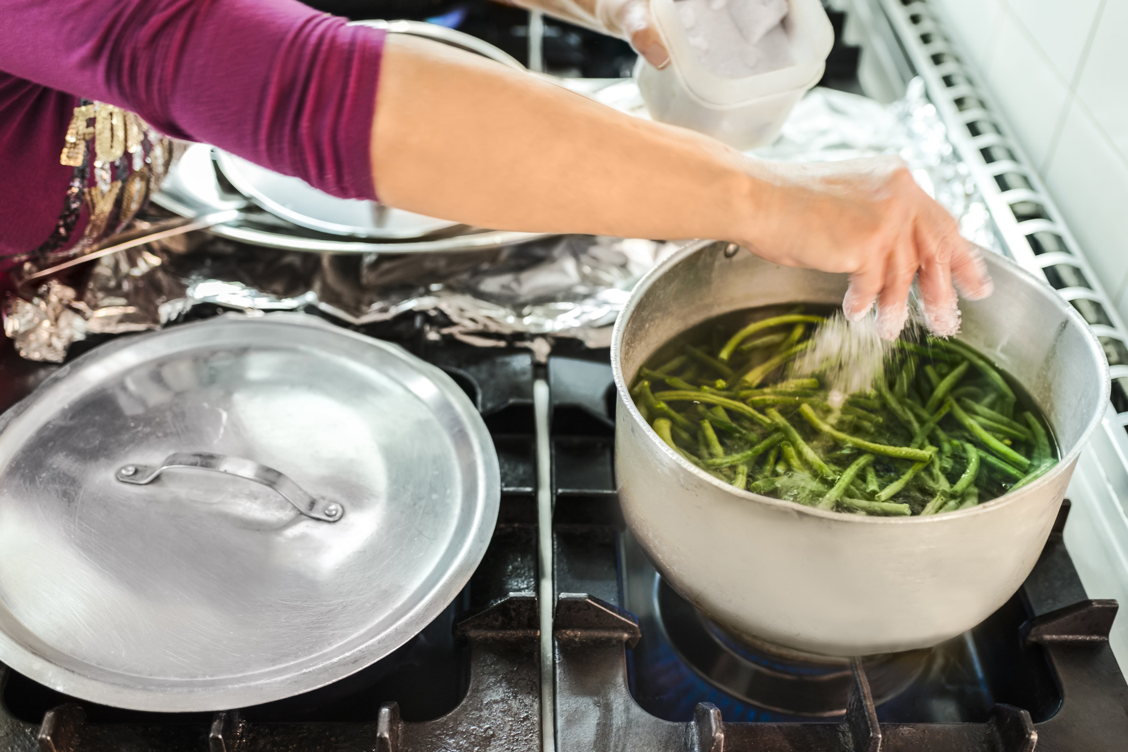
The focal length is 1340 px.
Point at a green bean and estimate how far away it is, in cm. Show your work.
Pixel: (863, 442)
Endpoints: (769, 410), (929, 459)
Apparent size = √((929 - 769)² + (459 - 410)²) = 167 px
Real size ≈ 11.6 cm
Distance = focal length × real size / apparent size = 1340 × 11.6 / 167 = 93.1 cm
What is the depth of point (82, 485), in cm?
95.8
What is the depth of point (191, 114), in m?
0.791
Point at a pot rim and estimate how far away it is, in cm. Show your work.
Pixel: (832, 514)
Endpoints: (615, 379), (1092, 433)
Apparent size = √((1092 - 615)² + (433 - 379)²) = 480 px
Real size ≈ 29.0 cm
Distance = focal length × real size / apparent size = 1340 × 29.0 / 480 = 81.0 cm
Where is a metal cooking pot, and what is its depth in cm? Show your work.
Pixel: (825, 547)
Endpoints: (618, 483), (1072, 473)
Apparent size = √((1072 - 618)² + (483 - 473)²) = 454 px
Real size ≈ 28.0 cm
Distance = focal length × real size / apparent size = 1340 × 28.0 / 454 = 82.6 cm
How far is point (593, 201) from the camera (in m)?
0.802
